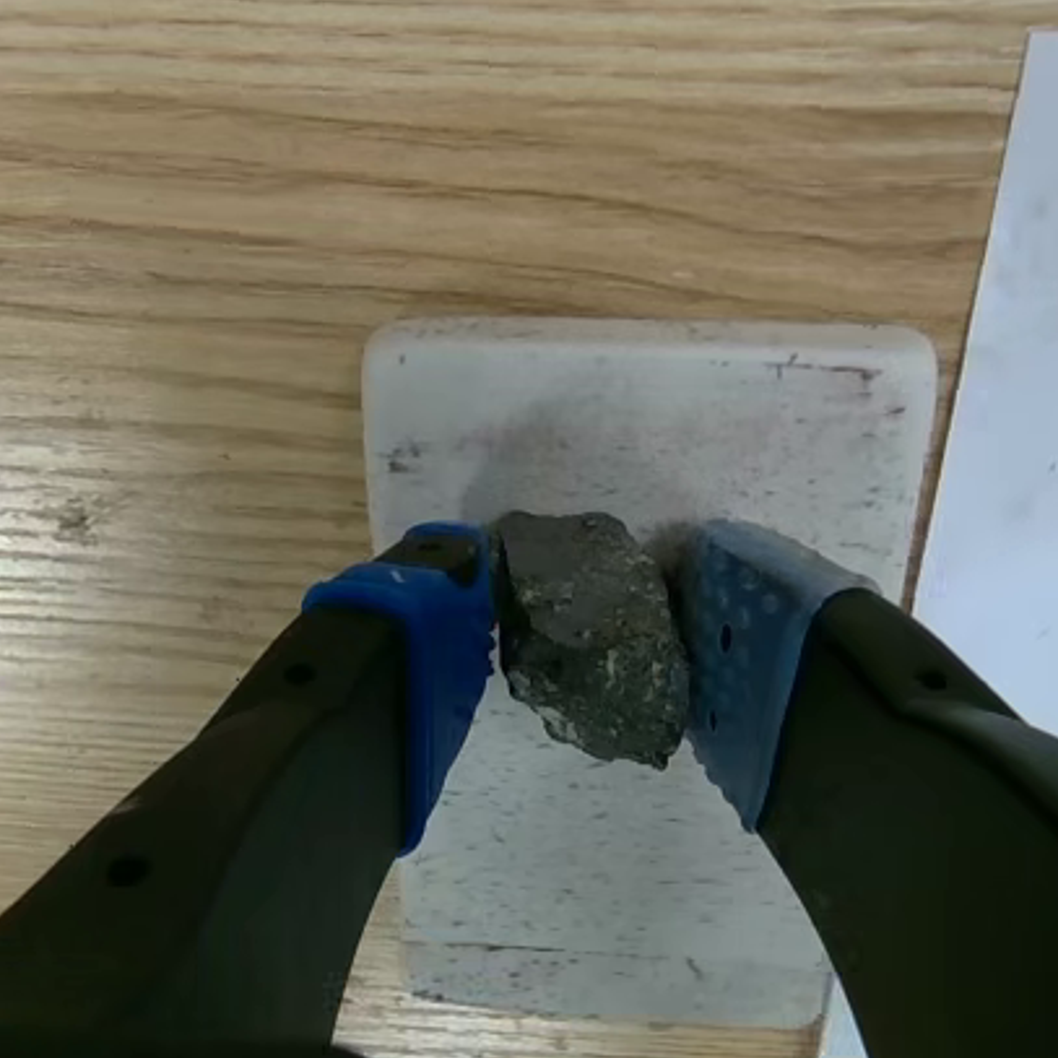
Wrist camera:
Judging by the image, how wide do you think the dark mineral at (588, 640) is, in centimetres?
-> 2.1 cm
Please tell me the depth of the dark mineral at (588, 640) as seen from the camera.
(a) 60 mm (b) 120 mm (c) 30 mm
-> (b) 120 mm
